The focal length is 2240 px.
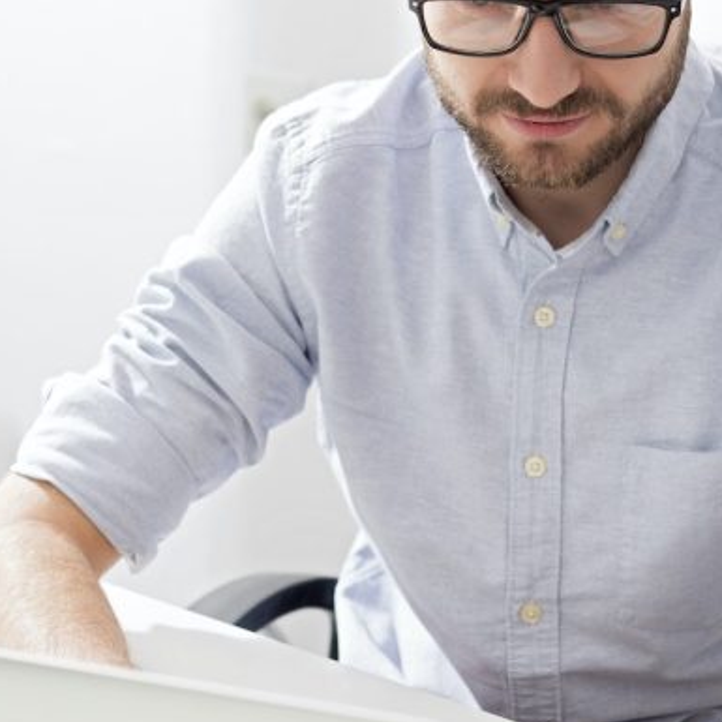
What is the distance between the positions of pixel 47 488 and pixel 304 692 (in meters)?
0.28

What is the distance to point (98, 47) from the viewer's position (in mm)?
2804

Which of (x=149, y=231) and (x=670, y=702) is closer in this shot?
(x=670, y=702)

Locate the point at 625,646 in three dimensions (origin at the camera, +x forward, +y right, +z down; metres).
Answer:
(1.60, 0.19, 0.20)

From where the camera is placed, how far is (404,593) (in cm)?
170

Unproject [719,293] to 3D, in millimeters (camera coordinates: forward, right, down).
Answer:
(1560, 250, -47)

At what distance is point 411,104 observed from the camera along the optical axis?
1.69m

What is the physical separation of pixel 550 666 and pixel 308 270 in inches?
13.4

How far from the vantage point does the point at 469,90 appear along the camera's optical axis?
153 centimetres

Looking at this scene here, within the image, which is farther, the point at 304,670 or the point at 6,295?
the point at 6,295

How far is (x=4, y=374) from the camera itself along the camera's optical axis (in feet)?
9.99

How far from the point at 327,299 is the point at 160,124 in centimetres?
115

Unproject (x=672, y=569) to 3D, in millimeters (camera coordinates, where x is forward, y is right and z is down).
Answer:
(1582, 221, 148)

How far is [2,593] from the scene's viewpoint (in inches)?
56.4

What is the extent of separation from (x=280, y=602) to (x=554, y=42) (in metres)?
0.51

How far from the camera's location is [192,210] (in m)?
2.75

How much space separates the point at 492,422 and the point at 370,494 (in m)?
0.12

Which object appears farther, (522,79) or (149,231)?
(149,231)

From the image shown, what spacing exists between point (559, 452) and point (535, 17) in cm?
32

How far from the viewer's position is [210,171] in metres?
2.71

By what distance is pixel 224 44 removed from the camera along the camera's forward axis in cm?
267
